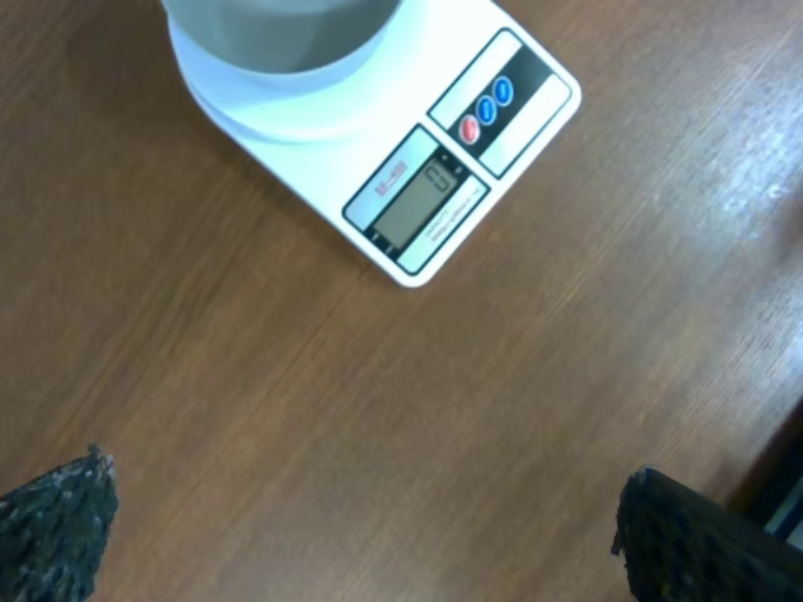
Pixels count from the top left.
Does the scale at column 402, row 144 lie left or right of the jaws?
Right
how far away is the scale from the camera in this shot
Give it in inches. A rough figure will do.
12 inches
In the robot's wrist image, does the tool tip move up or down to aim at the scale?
Up
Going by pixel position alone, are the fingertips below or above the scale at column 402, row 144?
Below
